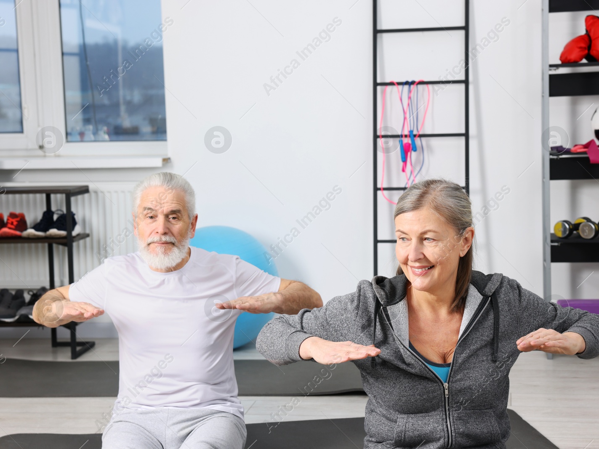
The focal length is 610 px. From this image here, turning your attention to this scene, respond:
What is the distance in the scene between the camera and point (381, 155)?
372cm

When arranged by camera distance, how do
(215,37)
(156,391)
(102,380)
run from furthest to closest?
1. (215,37)
2. (102,380)
3. (156,391)

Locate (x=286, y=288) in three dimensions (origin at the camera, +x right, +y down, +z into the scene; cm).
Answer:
(-5, 22, 209)

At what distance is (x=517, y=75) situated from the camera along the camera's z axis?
11.7ft

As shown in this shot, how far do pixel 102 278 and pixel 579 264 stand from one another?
9.32 ft

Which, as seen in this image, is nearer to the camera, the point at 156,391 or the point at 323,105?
the point at 156,391

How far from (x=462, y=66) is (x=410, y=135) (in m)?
0.50

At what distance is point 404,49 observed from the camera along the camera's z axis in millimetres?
3639

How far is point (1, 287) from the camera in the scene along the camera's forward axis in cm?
400

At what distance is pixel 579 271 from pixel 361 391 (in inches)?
64.7

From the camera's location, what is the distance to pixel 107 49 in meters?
4.07

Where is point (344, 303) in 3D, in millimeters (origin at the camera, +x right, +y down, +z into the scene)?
(116, 205, 1588)

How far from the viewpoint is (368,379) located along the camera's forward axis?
1.58 metres

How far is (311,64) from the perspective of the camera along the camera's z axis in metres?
3.72

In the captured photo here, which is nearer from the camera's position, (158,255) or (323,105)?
(158,255)

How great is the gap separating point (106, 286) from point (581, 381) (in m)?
2.34

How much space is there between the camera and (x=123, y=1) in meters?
4.03

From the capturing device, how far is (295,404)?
2.82 metres

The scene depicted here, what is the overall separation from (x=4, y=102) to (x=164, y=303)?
9.62ft

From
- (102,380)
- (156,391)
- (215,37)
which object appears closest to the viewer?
(156,391)

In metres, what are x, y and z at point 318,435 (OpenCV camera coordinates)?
(0.08, 0.84, 2.43)

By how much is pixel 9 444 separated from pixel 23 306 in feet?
4.72

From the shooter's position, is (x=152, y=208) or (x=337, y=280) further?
(x=337, y=280)
